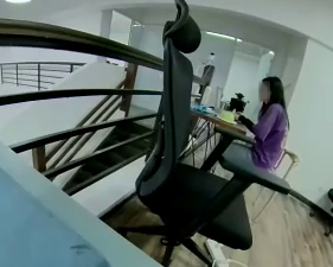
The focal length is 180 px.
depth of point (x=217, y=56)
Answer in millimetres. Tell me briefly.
Point (x=217, y=56) sits 4724 millimetres from the camera.

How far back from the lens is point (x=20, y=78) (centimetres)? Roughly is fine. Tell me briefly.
Point (x=20, y=78) is at a depth of 482 centimetres.

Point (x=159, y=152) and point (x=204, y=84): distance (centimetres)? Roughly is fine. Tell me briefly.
Between point (x=159, y=152) and point (x=204, y=84), the distance is 232 centimetres.

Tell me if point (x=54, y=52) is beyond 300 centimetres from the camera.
Yes.

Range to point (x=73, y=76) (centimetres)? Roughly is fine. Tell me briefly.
Along the camera's viewing axis, point (x=73, y=76) is 233 centimetres out.

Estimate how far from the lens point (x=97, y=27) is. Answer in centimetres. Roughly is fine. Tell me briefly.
The z-distance from the camera to point (x=97, y=27) is 388 centimetres.

